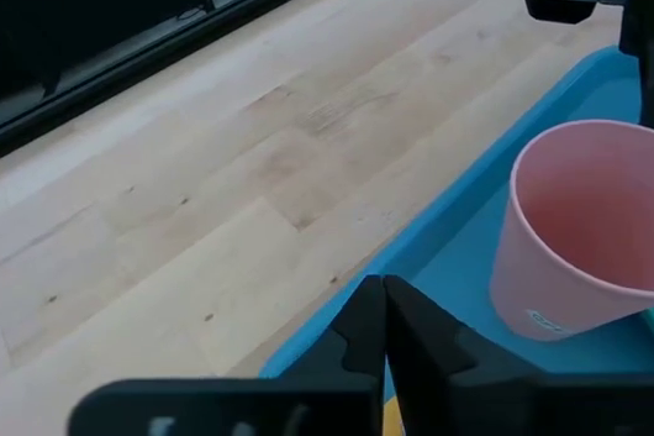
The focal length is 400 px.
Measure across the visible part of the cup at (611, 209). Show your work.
Real size ~ 8.7 cm
Opposite edges: (611, 121), (611, 320)
Size in pixels = 320 - 121 = 199 px
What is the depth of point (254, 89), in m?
0.385
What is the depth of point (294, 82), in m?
0.385
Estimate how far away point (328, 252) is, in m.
0.286
